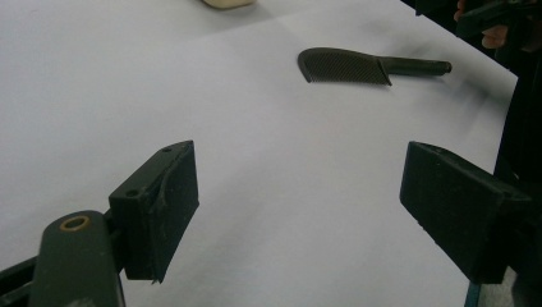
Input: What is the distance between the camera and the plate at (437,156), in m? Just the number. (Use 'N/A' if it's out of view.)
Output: N/A
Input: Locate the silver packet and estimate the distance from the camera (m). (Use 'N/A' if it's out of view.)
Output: N/A
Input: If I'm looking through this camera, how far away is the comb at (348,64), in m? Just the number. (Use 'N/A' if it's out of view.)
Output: 0.303
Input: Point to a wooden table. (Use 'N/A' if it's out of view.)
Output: N/A
